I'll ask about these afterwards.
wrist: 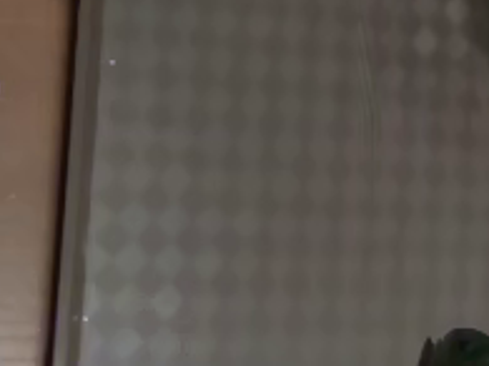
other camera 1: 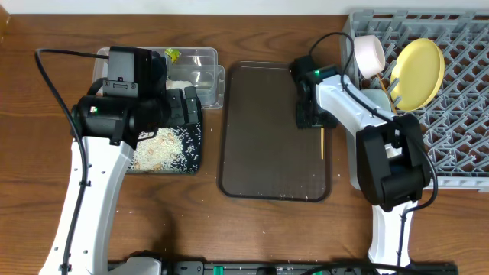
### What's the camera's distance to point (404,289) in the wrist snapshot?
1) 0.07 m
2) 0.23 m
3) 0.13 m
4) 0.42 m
4

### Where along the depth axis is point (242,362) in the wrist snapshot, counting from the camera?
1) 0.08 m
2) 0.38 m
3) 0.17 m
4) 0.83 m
2

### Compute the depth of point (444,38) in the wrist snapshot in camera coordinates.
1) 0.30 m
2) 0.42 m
2

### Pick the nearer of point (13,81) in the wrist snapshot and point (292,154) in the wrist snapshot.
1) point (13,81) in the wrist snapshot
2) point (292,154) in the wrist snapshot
1

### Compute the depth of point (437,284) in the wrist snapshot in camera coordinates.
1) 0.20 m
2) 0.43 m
2

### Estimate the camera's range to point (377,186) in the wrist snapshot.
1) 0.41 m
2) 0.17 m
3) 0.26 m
1

